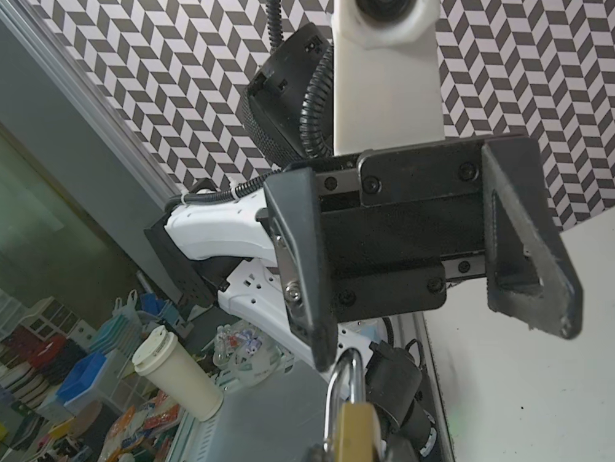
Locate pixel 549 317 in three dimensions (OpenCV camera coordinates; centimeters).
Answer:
(6.9, 2.3, 11.1)

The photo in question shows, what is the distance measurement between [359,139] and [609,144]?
0.673 m

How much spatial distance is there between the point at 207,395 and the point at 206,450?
10.2 centimetres

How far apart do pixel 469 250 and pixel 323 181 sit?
7.0cm

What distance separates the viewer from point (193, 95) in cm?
68.4

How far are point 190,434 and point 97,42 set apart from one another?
2.266 ft

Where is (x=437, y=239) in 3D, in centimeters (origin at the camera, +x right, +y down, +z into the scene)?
(5.9, 0.4, 17.8)

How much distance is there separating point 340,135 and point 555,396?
1.501 feet

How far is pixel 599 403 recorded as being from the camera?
0.423 metres

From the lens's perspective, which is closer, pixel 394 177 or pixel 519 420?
pixel 394 177

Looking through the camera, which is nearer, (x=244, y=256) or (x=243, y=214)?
(x=243, y=214)

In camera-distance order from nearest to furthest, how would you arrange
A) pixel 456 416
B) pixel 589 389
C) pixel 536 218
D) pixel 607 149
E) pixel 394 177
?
pixel 536 218
pixel 394 177
pixel 589 389
pixel 456 416
pixel 607 149

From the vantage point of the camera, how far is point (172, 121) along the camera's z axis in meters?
0.708

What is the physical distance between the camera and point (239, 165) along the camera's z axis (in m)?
0.730

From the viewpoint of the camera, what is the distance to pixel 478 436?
48.2 centimetres

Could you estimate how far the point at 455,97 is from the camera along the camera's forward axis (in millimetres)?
636

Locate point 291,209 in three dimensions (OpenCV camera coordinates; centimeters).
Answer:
(-0.4, -0.6, 14.2)

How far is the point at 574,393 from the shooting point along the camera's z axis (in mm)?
448

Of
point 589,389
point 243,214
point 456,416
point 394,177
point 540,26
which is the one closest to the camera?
point 394,177

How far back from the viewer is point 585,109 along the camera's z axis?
617 millimetres

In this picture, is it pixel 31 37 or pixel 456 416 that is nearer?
pixel 456 416

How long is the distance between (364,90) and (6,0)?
0.685m

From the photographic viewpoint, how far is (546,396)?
466 mm
